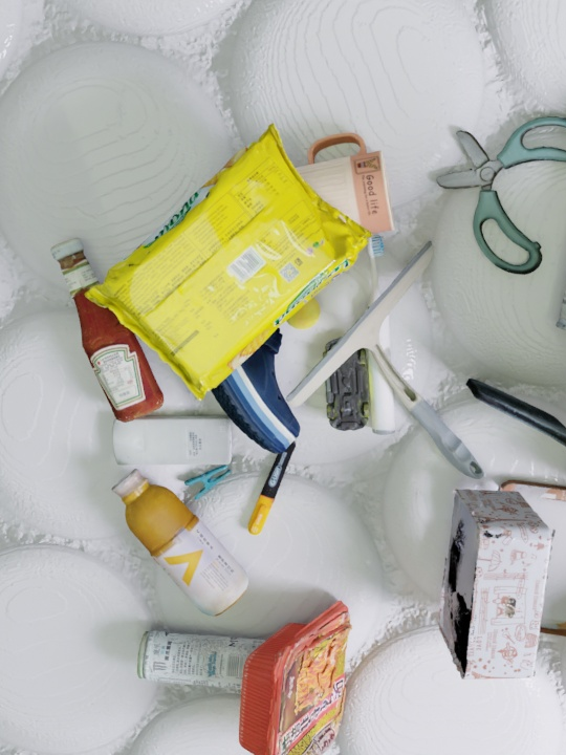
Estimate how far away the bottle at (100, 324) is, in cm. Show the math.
Edges: (62, 242), (144, 416)
Real size parallel to the image plane ≈ 21.1 cm
Size in the image = √((144 − 62)² + (416 − 242)²) = 192 px
Focal length ≈ 960 px
Depth = focal length × real size ÷ size in the image = 960 × 21.1 ÷ 192 = 105.5 cm
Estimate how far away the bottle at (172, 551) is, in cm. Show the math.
Edges: (122, 478), (235, 604)
Real size parallel to the image plane ≈ 19.3 cm
Size in the image = √((235 − 122)² + (604 − 478)²) = 169 px
Depth = focal length × real size ÷ size in the image = 960 × 19.3 ÷ 169 = 109.6 cm
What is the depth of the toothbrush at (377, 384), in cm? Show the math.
Edges: (380, 235), (383, 435)
Real size parallel to the image plane ≈ 22.0 cm
Size in the image = √((383 − 380)² + (435 − 235)²) = 200 px
Depth = focal length × real size ÷ size in the image = 960 × 22.0 ÷ 200 = 105.6 cm
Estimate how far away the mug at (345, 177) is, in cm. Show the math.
Edges: (298, 166), (391, 231)
Real size parallel to the image plane ≈ 11.9 cm
Size in the image = √((391 − 298)² + (231 − 166)²) = 113 px
Depth = focal length × real size ÷ size in the image = 960 × 11.9 ÷ 113 = 101.1 cm
